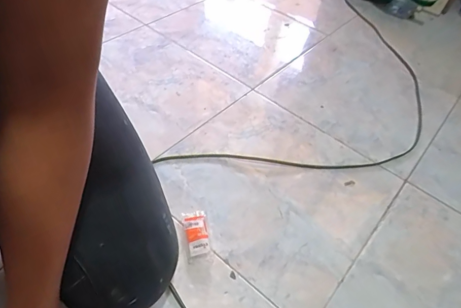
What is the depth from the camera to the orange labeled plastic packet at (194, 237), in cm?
61.4
